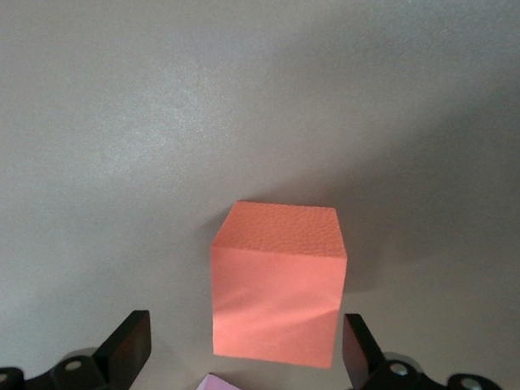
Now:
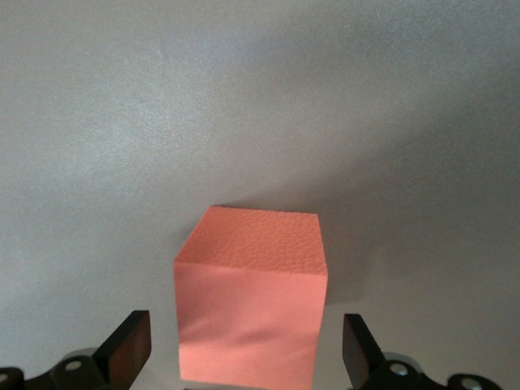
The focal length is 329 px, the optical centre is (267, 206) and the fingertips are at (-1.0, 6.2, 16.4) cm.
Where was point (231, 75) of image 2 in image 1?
[258, 82]
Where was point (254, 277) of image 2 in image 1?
[281, 260]
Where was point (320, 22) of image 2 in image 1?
[338, 35]
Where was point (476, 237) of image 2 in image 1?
[482, 230]
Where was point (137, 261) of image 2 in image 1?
[169, 251]
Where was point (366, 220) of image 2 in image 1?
[380, 213]
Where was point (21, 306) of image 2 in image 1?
[63, 293]
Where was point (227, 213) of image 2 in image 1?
[253, 207]
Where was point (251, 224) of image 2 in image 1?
[276, 216]
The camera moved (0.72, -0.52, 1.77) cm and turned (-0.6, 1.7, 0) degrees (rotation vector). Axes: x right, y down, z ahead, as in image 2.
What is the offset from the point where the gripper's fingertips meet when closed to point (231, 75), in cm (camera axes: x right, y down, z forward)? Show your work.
In image 1: (258, 82)
Lens distortion: small
With the camera's turn undone = (258, 82) rotated by (0.6, -1.7, 0) degrees = (248, 78)
Shift in x = 248 - 231 = 17 px
Pixels from centre = 248 - 267 = -19 px
Depth = (focal length × move right - pixels from centre × move ahead) / shift = (329 × 0.72 - (-19) × 1.77) / 17 = (236.88 - (-33.63)) / 17 = 270.51 / 17 = 15.9 cm
Right of the camera = (x - centre x) × depth / focal length = (231 - 267) × 15.9 / 329 = -1.7 cm
Down from the camera = (y - centre y) × depth / focal length = (75 - 206) × 15.9 / 329 = -6.3 cm
Offset = (right, down, depth) - fingertips = (-1.7, -6.3, 15.9) - (-1.0, 6.2, 16.4) = (-0.7, -12.5, -0.5) cm
Between the fingers? no
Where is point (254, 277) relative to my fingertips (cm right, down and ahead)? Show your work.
In image 1: (281, 260)
Lens distortion: small
With the camera's turn undone = (281, 260) rotated by (0.6, -1.7, 0) degrees = (271, 256)
Shift in y = 256 - 277 = -21 px
Pixels from centre = 256 - 206 = 50 px
Depth = (focal length × move down - pixels from centre × move ahead) / shift = (329 × (-0.52) - 50 × 1.77) / (-21) = (-171.08 - 88.5) / (-21) = -259.58 / (-21) = 12.4 cm
Right of the camera = (x - centre x) × depth / focal length = (254 - 267) × 12.4 / 329 = -0.5 cm
Down from the camera = (y - centre y) × depth / focal length = (277 - 206) × 12.4 / 329 = 2.7 cm
Offset = (right, down, depth) - fingertips = (-0.5, 2.7, 12.4) - (-1.0, 6.2, 16.4) = (0.5, -3.5, -4.0) cm
Between the fingers? no
